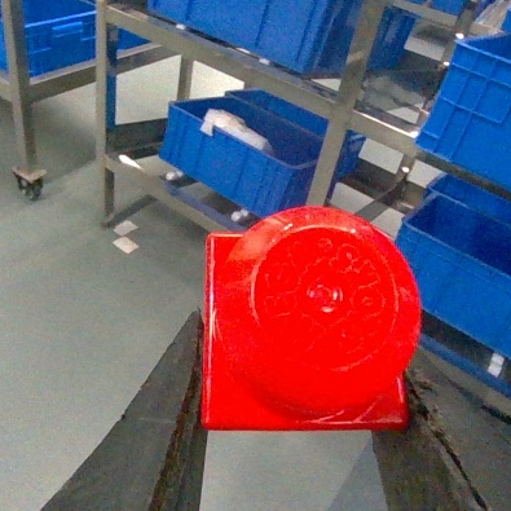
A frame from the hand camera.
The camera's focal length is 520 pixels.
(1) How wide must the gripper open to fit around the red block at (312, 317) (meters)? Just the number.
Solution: 0.034
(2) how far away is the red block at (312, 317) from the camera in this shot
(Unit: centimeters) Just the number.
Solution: 7.1
